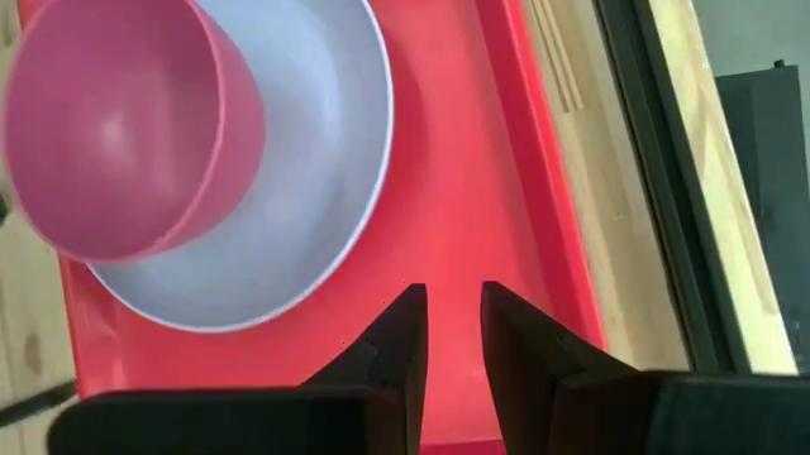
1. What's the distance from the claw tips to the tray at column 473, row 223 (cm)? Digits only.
13.8
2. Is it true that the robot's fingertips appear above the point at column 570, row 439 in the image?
yes
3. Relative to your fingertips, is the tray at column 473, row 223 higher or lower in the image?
higher
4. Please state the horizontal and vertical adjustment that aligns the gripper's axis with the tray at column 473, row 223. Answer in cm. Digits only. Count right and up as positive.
[2.6, -2.7]
